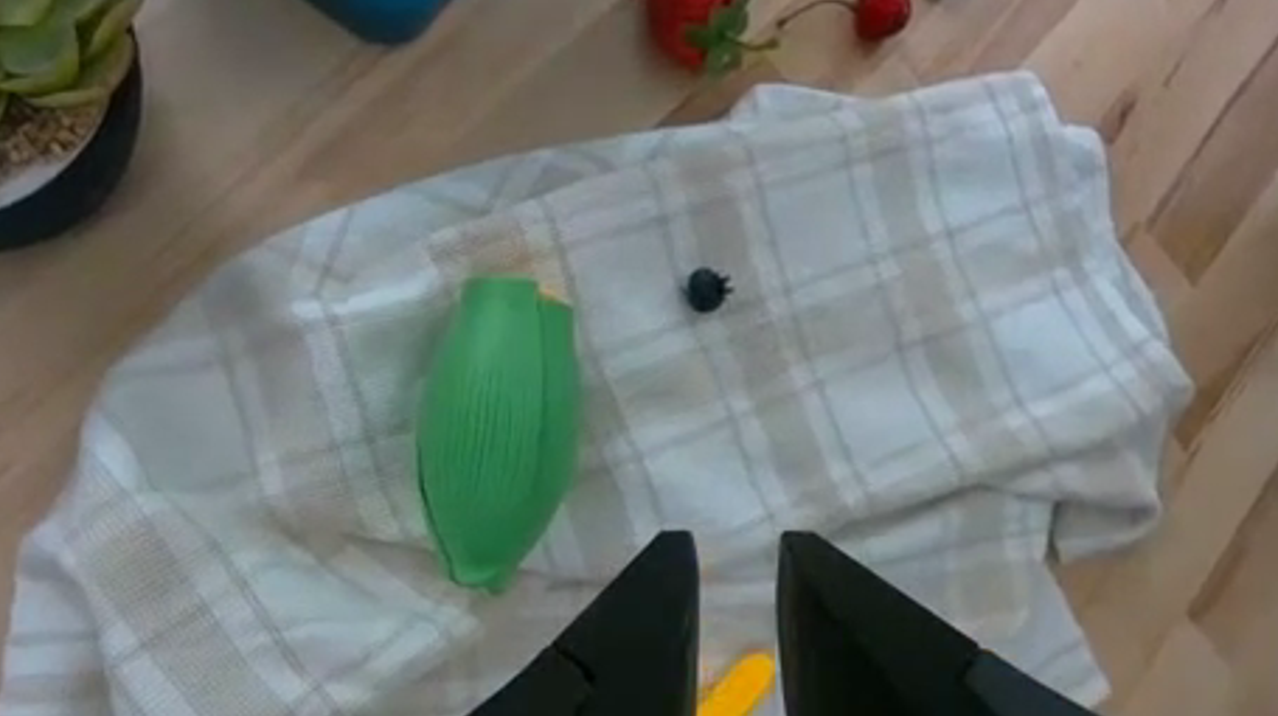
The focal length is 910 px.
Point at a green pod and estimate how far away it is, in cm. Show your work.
Location: (498, 439)
Opposite edges: (484, 587), (510, 279)
Apparent size = sqrt((510 - 484)^2 + (587 - 279)^2) = 309 px
Real size ≈ 8.8 cm
Depth = focal length * real size / apparent size = 910 * 8.8 / 309 = 25.9 cm
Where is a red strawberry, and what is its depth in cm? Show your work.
Location: (697, 4)
Opposite edges: (650, 34), (746, 15)
Apparent size = sqrt((746 - 650)^2 + (34 - 15)^2) = 98 px
Real size ≈ 3.6 cm
Depth = focal length * real size / apparent size = 910 * 3.6 / 98 = 33.4 cm
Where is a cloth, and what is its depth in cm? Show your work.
Location: (917, 402)
Opposite edges: (79, 460), (1182, 374)
Apparent size = sqrt((1182 - 79)^2 + (460 - 374)^2) = 1106 px
Real size ≈ 38.2 cm
Depth = focal length * real size / apparent size = 910 * 38.2 / 1106 = 31.4 cm
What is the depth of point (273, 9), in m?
0.301
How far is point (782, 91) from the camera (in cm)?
35.0
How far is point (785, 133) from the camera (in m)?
0.329
